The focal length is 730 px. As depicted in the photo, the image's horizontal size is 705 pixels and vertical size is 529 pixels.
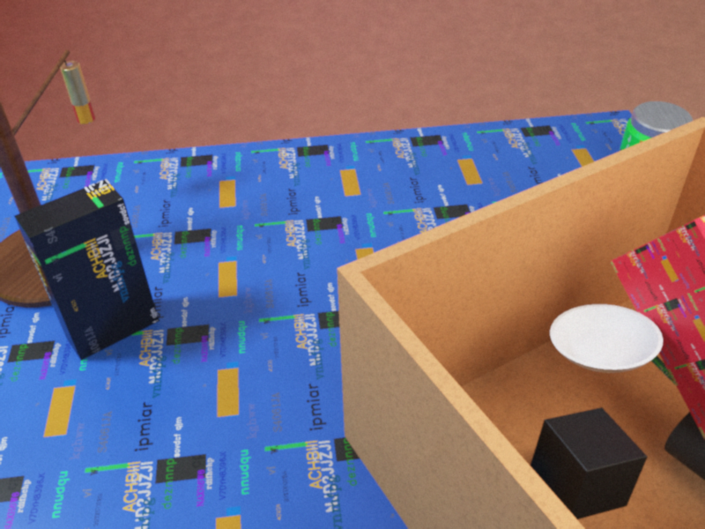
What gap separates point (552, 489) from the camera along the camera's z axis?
1.781 ft

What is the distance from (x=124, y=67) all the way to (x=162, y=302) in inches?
80.62

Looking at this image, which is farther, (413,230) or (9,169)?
(413,230)

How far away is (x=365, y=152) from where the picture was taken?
1.047m

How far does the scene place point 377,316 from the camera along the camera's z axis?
1.686 feet

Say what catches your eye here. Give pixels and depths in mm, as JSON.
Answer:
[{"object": "bowl", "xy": [606, 338], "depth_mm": 620}, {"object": "battery", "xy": [77, 92], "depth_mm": 829}]

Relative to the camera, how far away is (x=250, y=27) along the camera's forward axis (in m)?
2.858

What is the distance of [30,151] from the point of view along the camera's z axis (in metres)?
2.255

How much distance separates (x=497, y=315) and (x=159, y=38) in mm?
2465

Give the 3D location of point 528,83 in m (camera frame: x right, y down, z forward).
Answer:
(0.602, -0.620, 2.504)

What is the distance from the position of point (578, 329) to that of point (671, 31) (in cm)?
254.7

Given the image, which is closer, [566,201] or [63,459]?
[566,201]

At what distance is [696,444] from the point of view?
61.9 centimetres

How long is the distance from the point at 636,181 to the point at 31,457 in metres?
0.622

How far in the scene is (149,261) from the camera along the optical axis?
88.6 centimetres

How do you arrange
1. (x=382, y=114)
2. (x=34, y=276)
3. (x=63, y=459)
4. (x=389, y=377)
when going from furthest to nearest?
(x=382, y=114)
(x=34, y=276)
(x=63, y=459)
(x=389, y=377)

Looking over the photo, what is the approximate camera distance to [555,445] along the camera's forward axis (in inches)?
21.02

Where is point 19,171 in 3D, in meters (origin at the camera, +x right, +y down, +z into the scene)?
(-0.356, -0.100, 0.783)
